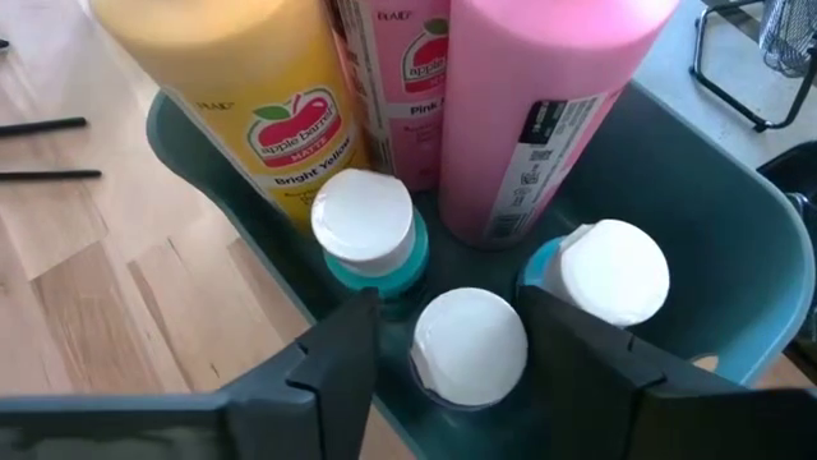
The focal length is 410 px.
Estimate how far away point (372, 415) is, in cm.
18.6
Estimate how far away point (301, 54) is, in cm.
10.2
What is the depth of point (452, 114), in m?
0.130
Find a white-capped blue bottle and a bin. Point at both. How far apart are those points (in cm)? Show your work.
White-capped blue bottle: pixel (370, 230), depth ≈ 10.7 cm
Bin: pixel (654, 179), depth ≈ 16.0 cm
Offset in the image plane ≈ 10.6 cm
Depth offset = 16.0 − 10.7 = 5.3 cm
Straight-line distance = √(offset in the image plane² + depth offset²) = √(10.6² + 5.3²) = 11.9 cm
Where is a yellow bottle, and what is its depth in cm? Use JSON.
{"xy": [239, 56], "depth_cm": 9.1}
